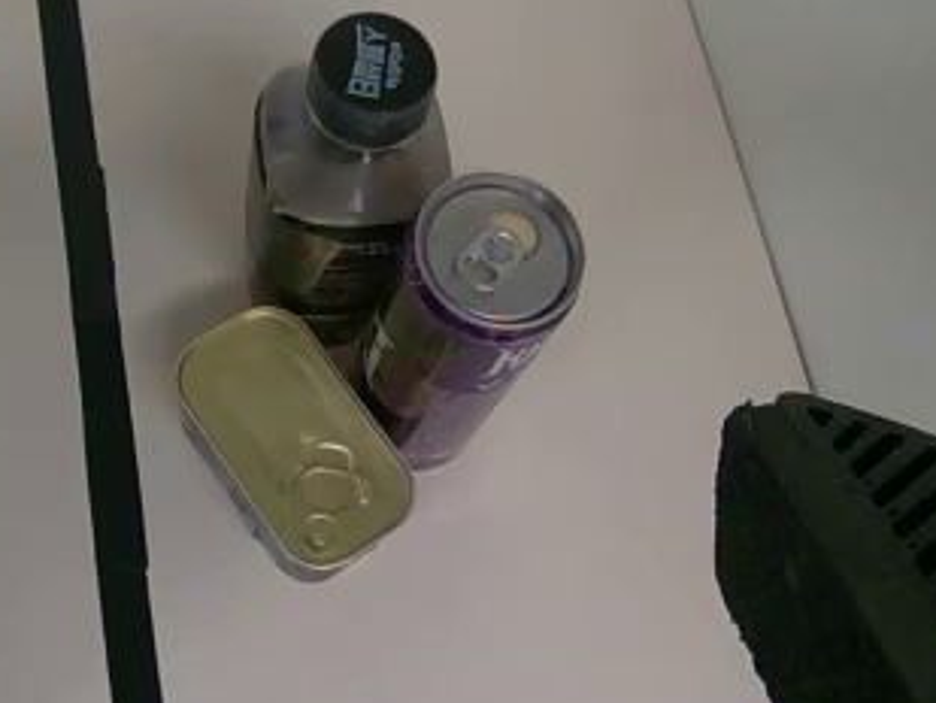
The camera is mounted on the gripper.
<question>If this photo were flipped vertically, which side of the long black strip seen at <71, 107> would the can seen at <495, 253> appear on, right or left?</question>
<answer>Right.</answer>
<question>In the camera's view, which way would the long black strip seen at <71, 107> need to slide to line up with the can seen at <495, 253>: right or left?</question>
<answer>Right.</answer>
